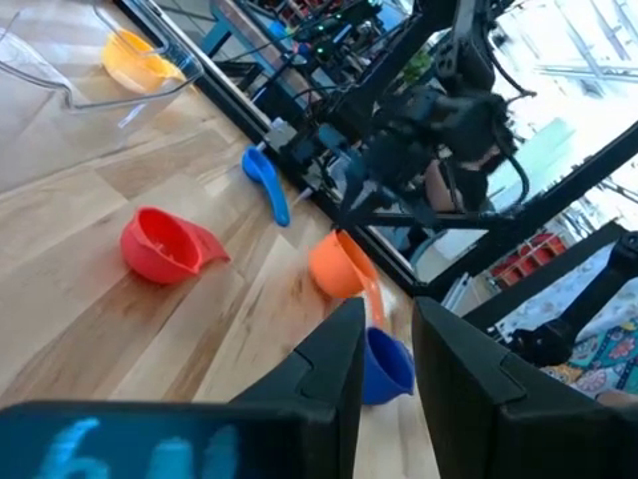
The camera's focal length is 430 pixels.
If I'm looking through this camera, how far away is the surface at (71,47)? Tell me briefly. The camera depth at the surface at (71,47) is 49.3 centimeters.
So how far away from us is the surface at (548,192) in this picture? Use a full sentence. The distance between the camera and the surface at (548,192) comes out to 73.9 centimeters.
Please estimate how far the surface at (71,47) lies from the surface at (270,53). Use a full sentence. Between the surface at (71,47) and the surface at (270,53), the distance is 138.8 centimeters.
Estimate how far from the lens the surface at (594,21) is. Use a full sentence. The range from the camera to the surface at (594,21) is 397.0 centimeters.
